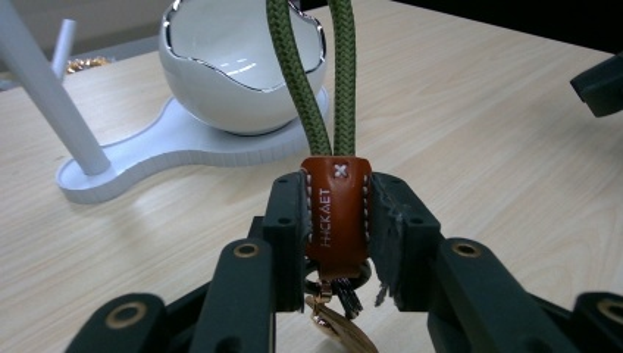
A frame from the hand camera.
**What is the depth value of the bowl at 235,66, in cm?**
30.8

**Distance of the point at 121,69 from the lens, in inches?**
17.1

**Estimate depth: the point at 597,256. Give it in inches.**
8.2

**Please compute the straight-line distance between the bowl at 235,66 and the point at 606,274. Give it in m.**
0.325

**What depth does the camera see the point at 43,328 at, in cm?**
17.4

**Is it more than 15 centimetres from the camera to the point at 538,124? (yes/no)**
yes

